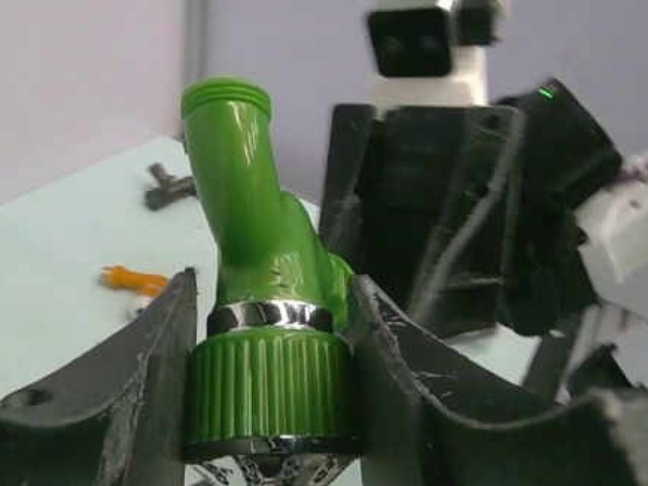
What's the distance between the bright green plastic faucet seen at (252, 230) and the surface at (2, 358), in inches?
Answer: 22.6 inches
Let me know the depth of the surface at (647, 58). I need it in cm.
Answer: 68.3 centimetres
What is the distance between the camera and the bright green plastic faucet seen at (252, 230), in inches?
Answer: 5.0 inches
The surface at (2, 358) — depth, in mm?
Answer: 587 millimetres
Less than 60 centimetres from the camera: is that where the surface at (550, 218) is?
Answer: Yes
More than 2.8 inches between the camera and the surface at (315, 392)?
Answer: Yes
